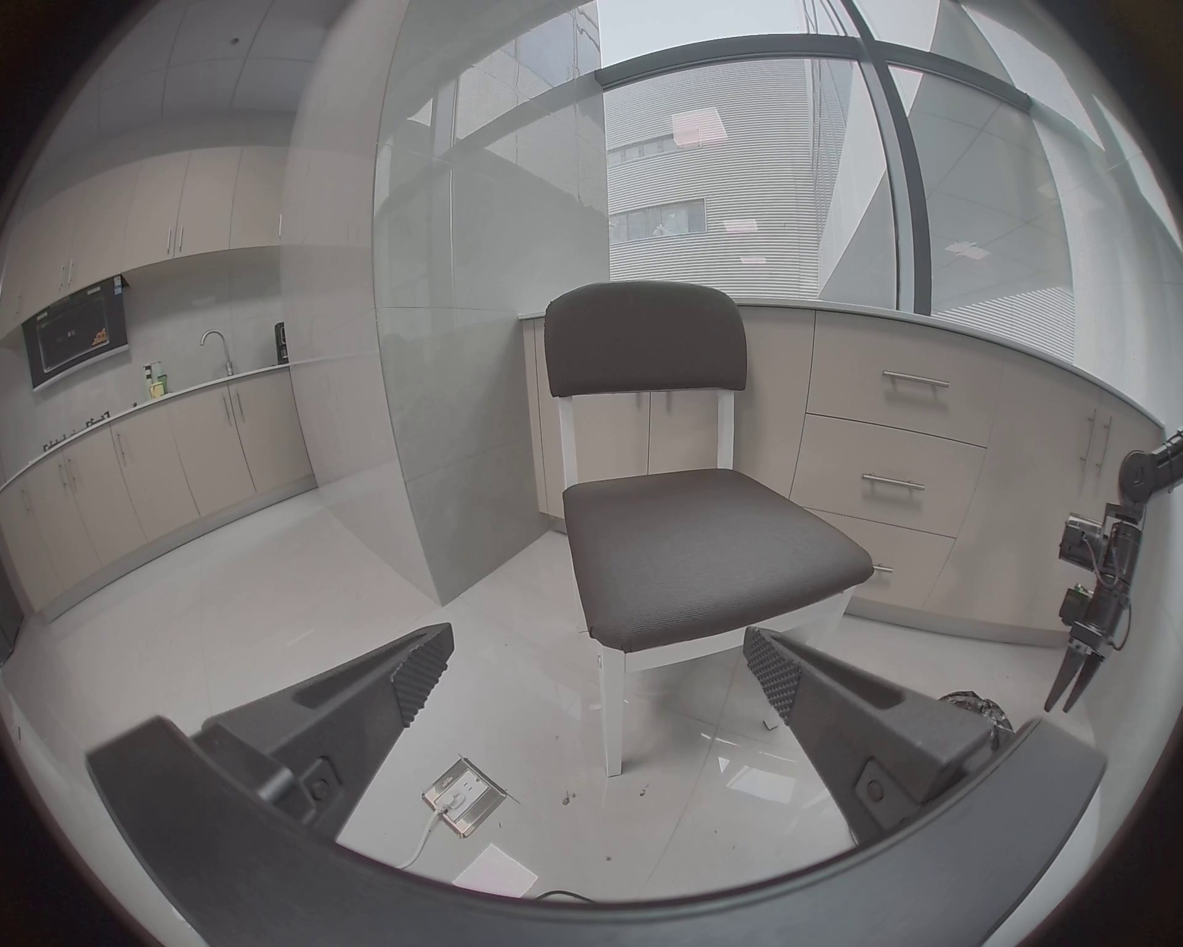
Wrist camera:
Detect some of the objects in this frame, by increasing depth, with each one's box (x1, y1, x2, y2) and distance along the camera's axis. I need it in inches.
dark brown chair: [545, 281, 872, 776]; 13.2 in
beige drawer cabinet: [735, 307, 815, 497]; 25.9 in
beige drawer cabinet: [535, 321, 650, 518]; 35.1 in

